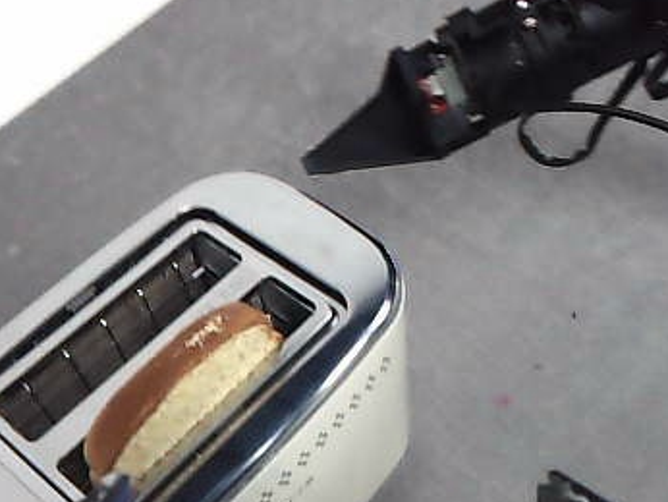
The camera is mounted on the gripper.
<question>Along the viewing direction, how far away is the spot at (60, 76)? Round it.</question>
<answer>Approximately 87 centimetres.</answer>
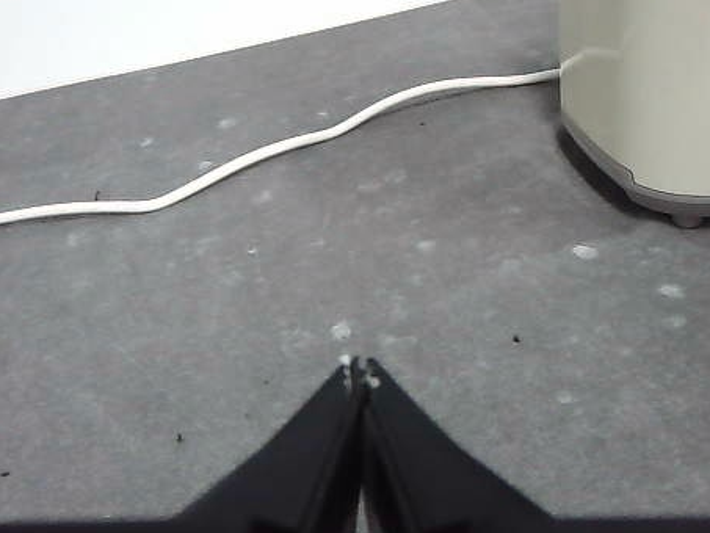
<question>Along the viewing direction, how far away is the toaster at pixel (701, 36)? Round it.</question>
<answer>Approximately 29 centimetres.</answer>
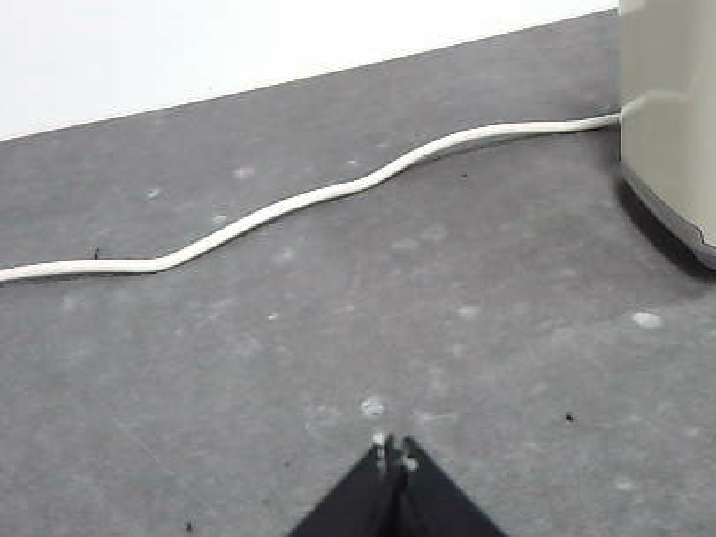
<question>Along the viewing direction, how far away is the spot at (214, 313)? Round it.</question>
<answer>Approximately 42 centimetres.</answer>
